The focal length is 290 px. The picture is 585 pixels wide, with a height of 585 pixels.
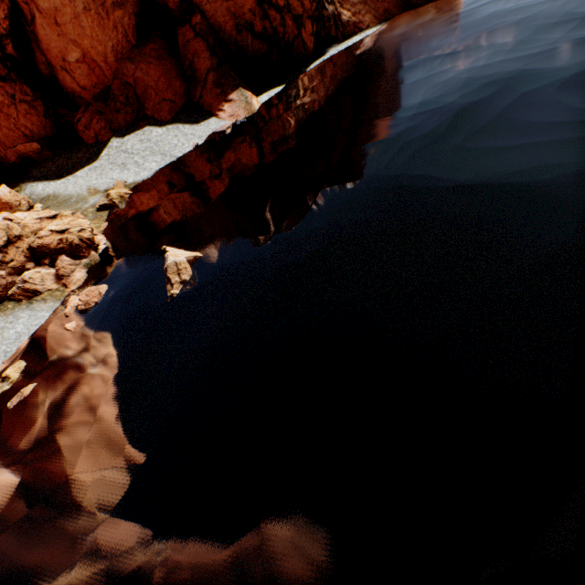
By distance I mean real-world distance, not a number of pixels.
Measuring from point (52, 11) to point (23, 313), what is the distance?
29193 mm

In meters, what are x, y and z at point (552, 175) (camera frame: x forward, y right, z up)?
(9.43, 8.38, 3.76)

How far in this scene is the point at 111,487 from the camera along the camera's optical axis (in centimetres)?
777

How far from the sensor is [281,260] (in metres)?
11.4

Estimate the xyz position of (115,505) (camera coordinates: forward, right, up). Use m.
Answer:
(7.43, -4.49, -5.40)

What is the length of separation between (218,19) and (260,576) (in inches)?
1469

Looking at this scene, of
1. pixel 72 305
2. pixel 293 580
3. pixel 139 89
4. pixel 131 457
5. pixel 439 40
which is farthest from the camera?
pixel 139 89

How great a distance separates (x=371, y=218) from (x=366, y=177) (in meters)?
2.95

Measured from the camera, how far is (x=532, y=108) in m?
12.1

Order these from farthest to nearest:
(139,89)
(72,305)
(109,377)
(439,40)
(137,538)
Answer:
(139,89) > (439,40) > (72,305) > (109,377) > (137,538)

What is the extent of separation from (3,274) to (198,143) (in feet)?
54.8

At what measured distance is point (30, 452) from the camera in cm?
948

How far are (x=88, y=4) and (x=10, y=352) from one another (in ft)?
98.9

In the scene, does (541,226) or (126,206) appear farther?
(126,206)

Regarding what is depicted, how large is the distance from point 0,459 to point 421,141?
20315 millimetres

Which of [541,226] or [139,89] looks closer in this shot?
[541,226]

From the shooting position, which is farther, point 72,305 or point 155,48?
point 155,48

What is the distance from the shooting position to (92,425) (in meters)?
9.34

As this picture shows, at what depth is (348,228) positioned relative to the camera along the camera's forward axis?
11.1 metres

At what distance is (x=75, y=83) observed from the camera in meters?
30.2

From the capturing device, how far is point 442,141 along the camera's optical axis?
12789 mm

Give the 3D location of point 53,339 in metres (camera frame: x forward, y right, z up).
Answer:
(13.26, -10.83, -2.13)

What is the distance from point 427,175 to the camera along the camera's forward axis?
11578 mm
